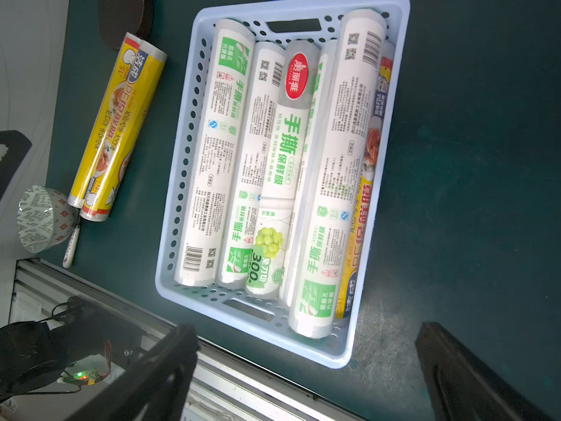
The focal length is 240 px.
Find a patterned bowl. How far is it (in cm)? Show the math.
Location: (42, 218)
Opposite edges: (26, 249), (60, 192)
Apparent size = sqrt((60 - 26)^2 + (249 - 192)^2) = 66 px
Real size ≈ 12.0 cm
Depth = focal length * real size / apparent size = 240 * 12.0 / 66 = 43.6 cm
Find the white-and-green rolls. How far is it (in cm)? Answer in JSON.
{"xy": [272, 153], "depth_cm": 28.9}
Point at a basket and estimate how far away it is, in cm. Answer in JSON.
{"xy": [250, 316], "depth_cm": 26.8}
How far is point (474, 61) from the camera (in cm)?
26.9
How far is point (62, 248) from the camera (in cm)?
49.3
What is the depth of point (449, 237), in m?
0.271
